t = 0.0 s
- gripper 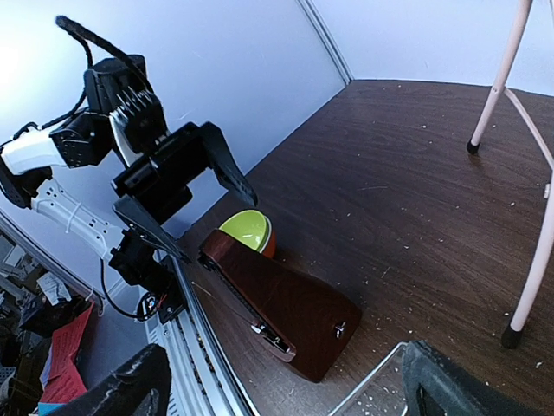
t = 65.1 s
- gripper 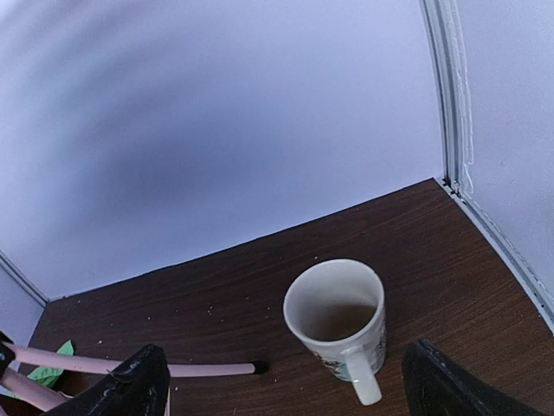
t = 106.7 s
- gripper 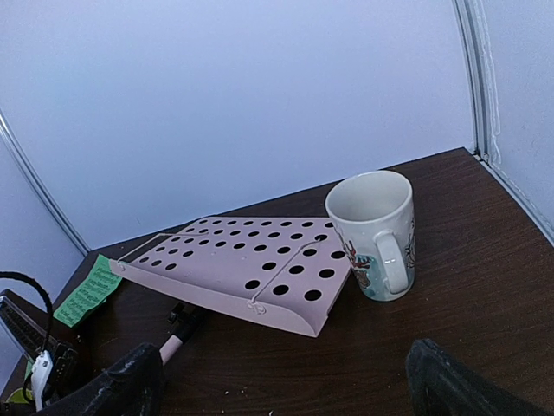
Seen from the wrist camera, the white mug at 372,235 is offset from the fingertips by three inches to the right.
